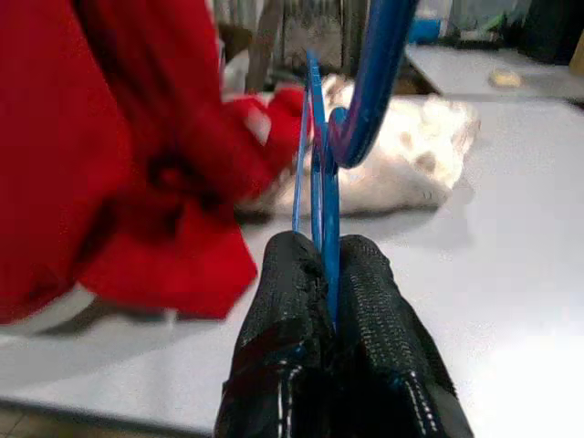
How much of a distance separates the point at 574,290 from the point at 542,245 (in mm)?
59

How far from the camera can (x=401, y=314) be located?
6.6 centimetres

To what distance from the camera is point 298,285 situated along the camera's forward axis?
69 millimetres

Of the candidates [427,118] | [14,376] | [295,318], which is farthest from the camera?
[427,118]

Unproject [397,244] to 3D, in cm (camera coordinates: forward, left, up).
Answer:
(34.2, -10.1, -2.7)

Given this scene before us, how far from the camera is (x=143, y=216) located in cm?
26.2

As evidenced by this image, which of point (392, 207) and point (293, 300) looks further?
point (392, 207)

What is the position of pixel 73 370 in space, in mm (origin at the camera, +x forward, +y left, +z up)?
(237, 139, -100)

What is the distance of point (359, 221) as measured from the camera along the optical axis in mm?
373

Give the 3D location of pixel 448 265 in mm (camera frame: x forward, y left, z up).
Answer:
(314, -138, -44)

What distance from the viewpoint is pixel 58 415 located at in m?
0.22

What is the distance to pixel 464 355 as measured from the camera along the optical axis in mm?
238

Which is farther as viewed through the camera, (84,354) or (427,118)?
(427,118)

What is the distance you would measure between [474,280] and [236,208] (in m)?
0.23

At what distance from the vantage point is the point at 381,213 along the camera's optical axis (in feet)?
1.26

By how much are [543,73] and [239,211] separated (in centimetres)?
94.4

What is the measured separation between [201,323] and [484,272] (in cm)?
23.4

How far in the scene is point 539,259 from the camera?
1.046 feet

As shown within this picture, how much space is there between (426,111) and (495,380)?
40.8 centimetres

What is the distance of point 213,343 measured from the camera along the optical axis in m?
0.25

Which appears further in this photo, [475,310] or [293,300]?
[475,310]

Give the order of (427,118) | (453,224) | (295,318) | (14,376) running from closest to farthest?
(295,318), (14,376), (453,224), (427,118)
